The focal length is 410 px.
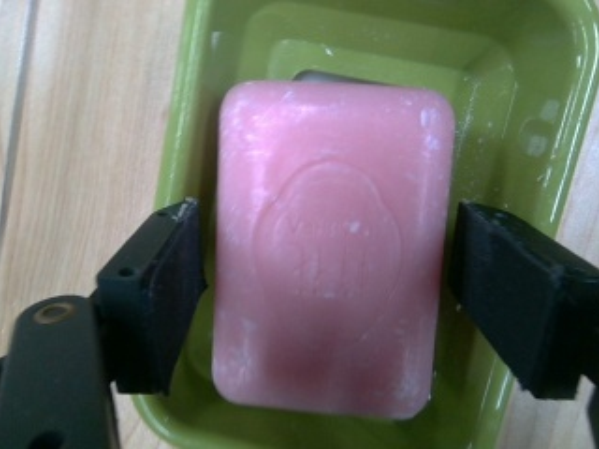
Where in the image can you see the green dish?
[545, 120]

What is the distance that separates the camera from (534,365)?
0.070 m

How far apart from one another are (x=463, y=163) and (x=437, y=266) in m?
0.049

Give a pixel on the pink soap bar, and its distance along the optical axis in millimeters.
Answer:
(330, 253), 81 millimeters

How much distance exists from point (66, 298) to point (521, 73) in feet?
0.379

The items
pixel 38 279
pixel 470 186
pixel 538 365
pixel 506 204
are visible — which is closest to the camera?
pixel 538 365

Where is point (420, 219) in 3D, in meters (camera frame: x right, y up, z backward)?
(0.024, 0.001, -0.080)

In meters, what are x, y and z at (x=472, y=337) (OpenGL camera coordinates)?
(0.040, -0.026, -0.095)

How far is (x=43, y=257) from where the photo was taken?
138 millimetres

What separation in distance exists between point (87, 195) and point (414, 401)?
0.118 m

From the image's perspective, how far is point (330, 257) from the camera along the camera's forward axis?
8.1cm

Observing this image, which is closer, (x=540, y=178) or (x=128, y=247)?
(x=128, y=247)

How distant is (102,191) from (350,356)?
0.100m

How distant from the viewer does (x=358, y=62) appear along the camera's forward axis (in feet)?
0.393

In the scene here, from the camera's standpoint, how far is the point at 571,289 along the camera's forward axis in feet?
0.213

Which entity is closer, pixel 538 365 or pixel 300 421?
pixel 538 365

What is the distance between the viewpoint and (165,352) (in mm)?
72

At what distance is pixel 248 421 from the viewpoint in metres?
0.108

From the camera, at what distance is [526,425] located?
0.443ft
